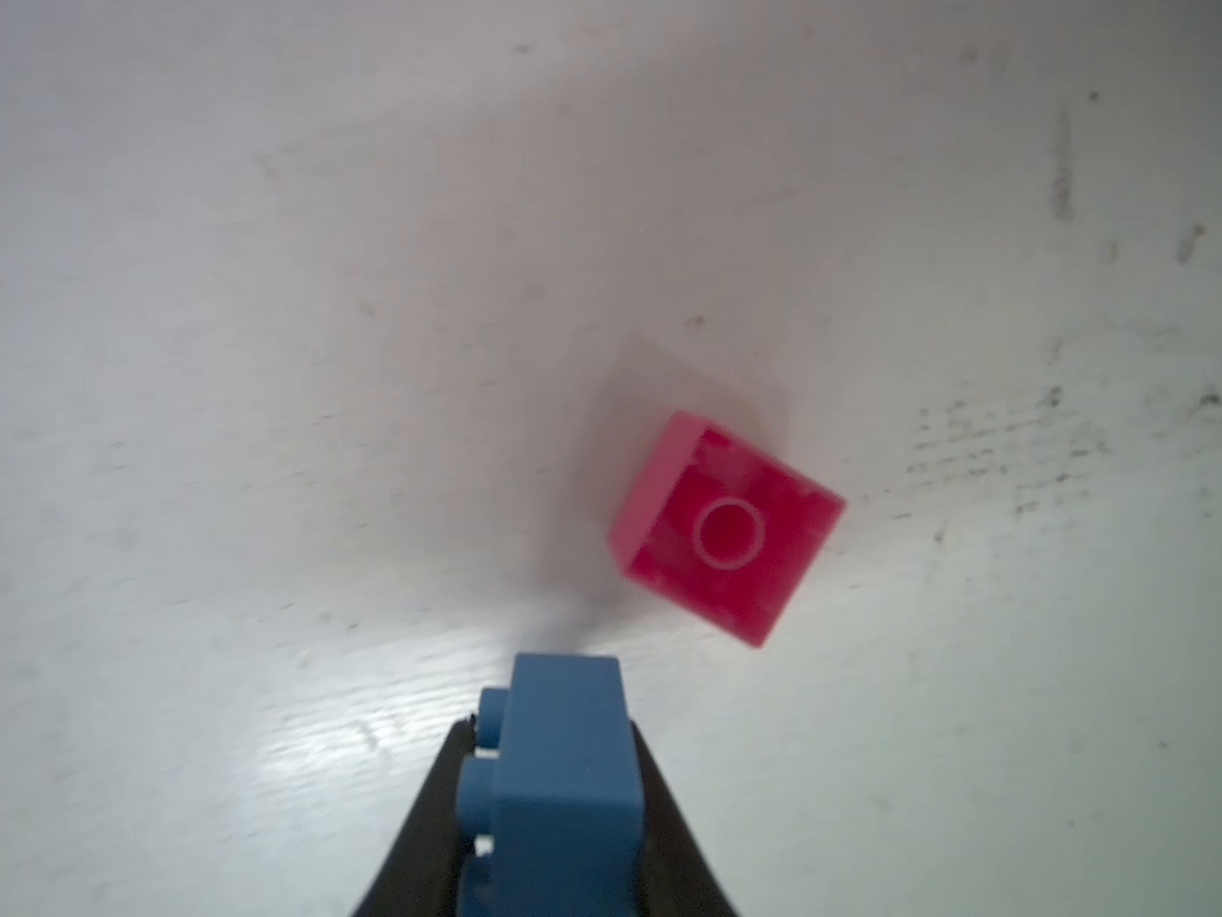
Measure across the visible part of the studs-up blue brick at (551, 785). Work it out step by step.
True size ≈ 2.6 cm
Endpoints: (458, 785), (641, 785)
Size in pixels = 641 - 458 = 183 px
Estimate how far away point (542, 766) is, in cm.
7.0
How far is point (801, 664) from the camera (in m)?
0.126
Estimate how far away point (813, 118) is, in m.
0.108
